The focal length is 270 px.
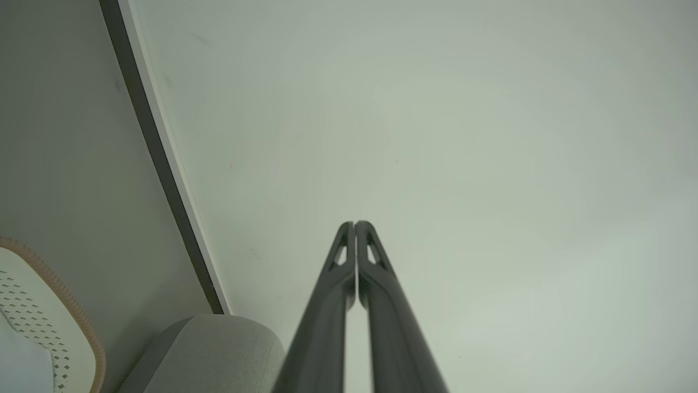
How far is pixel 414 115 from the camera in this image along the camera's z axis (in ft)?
1.942

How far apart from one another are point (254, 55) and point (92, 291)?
0.574 meters

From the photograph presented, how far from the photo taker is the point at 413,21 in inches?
19.92

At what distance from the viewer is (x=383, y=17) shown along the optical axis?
0.504 meters

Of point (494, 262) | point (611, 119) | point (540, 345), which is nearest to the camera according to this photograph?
point (611, 119)

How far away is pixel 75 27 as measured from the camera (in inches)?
17.59

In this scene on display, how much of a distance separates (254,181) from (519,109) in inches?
25.25

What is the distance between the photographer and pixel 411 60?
0.539 metres

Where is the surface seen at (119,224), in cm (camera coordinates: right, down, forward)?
(-50.3, 3.8, 56.4)

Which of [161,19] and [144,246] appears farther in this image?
[144,246]

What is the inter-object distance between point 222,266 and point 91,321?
35.3cm

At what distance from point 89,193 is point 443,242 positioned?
825 mm

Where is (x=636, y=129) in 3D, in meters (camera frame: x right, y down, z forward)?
(0.659, -0.179, 0.579)

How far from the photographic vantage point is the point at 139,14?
506 millimetres

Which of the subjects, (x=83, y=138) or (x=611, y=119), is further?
(x=611, y=119)

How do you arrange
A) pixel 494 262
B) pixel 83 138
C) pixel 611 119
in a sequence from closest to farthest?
pixel 83 138
pixel 611 119
pixel 494 262

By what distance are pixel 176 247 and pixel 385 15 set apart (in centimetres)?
78.4

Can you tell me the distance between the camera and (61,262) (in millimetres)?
444

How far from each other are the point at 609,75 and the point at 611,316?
2.740 feet

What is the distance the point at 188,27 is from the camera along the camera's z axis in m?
0.518

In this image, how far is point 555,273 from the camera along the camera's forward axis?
799 mm

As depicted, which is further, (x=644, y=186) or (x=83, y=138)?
(x=644, y=186)

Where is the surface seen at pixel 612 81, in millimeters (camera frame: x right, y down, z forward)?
(557, -268, 535)
